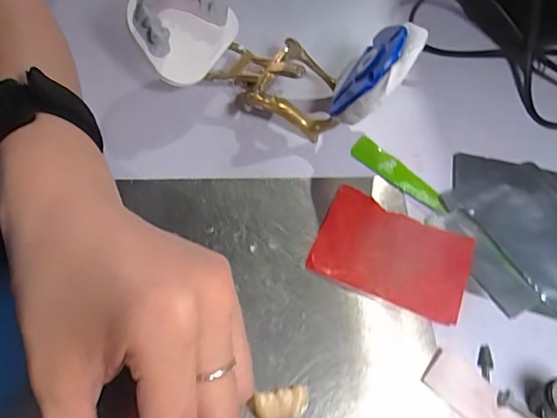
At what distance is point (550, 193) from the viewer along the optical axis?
286mm

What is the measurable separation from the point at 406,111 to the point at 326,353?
20.2 centimetres

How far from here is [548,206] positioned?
280 mm

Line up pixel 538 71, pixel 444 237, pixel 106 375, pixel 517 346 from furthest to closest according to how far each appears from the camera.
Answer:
1. pixel 538 71
2. pixel 444 237
3. pixel 517 346
4. pixel 106 375

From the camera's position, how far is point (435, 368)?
0.778 feet

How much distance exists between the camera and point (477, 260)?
263 millimetres

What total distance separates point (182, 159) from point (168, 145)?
1.6cm

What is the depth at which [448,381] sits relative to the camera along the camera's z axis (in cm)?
23.4

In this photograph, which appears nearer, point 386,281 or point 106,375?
point 106,375

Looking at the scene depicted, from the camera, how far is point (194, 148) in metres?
0.304

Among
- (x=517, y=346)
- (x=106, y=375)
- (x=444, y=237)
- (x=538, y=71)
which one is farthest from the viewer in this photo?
(x=538, y=71)

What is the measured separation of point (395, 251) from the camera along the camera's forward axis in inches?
10.55

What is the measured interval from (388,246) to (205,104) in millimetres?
158

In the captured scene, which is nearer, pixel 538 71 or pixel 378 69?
pixel 378 69

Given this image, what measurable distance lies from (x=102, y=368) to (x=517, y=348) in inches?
7.80

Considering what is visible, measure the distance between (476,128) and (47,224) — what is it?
304 millimetres

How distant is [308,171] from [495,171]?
116mm

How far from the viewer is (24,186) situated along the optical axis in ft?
0.667

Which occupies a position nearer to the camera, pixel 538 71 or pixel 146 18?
pixel 146 18

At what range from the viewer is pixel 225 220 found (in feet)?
0.908

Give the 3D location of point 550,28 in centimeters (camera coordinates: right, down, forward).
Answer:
(20.6, -13.8, 35.0)

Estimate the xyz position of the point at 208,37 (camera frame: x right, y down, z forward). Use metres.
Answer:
(-0.049, -0.119, 0.312)

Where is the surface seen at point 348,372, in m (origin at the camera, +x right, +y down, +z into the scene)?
(0.034, 0.079, 0.236)
